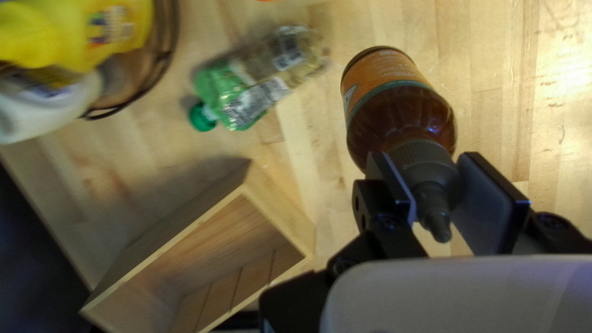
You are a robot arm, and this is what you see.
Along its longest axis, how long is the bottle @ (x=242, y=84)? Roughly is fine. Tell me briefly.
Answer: Lengthwise, the bottle @ (x=242, y=84) comes in at around 16cm.
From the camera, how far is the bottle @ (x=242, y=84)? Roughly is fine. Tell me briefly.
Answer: The bottle @ (x=242, y=84) has a depth from the camera of 37cm.
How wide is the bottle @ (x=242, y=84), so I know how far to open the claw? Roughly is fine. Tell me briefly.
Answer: A gripper closing on the bottle @ (x=242, y=84) needs an opening of about 6cm.
